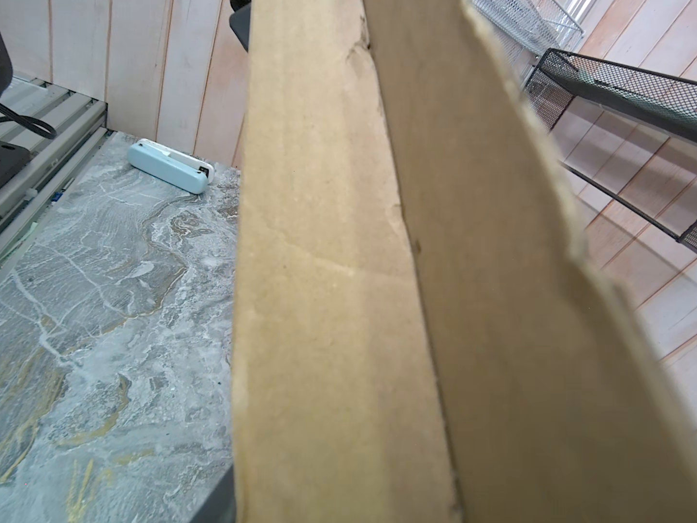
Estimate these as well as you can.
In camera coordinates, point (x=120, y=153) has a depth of 469 mm.
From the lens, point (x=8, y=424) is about 209 mm away.
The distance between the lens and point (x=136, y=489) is 211 mm.
